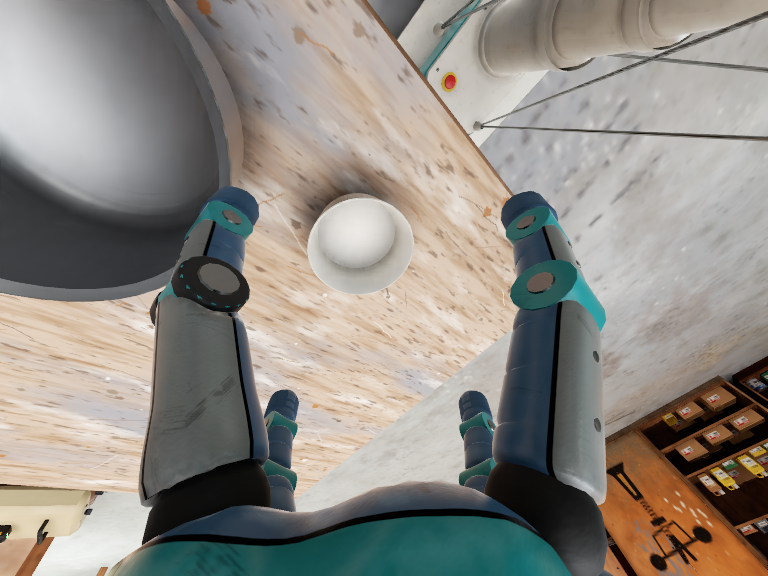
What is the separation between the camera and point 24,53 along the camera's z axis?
0.680 feet

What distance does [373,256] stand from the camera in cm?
36.6

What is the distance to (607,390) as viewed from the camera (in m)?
2.74

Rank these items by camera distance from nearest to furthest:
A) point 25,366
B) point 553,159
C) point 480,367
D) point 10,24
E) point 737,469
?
point 10,24, point 25,366, point 553,159, point 480,367, point 737,469

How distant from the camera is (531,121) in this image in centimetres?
113.5

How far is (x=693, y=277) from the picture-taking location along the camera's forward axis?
77.26 inches

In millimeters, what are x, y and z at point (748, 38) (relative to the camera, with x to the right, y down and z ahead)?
(1508, -1032, 1120)

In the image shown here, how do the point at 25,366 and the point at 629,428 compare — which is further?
the point at 629,428

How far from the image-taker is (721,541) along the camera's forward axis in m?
2.60

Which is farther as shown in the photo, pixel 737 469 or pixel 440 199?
pixel 737 469

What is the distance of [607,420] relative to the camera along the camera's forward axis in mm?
3198

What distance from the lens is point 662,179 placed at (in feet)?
4.69

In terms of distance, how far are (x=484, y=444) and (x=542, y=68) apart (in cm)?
84.6

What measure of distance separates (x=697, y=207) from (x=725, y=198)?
0.582 feet

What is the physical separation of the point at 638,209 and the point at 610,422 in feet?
9.82

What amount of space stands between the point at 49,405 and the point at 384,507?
638 millimetres

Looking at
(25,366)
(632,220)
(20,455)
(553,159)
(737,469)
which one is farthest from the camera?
(737,469)

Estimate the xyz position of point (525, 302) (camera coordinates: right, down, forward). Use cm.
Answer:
(3.2, 0.3, 6.1)

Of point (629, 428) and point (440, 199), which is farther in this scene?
point (629, 428)

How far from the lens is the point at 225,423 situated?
42 millimetres

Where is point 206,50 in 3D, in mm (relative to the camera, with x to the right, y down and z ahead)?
(-128, -171, 195)

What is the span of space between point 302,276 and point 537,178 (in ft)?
4.41

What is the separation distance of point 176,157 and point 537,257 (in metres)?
0.33
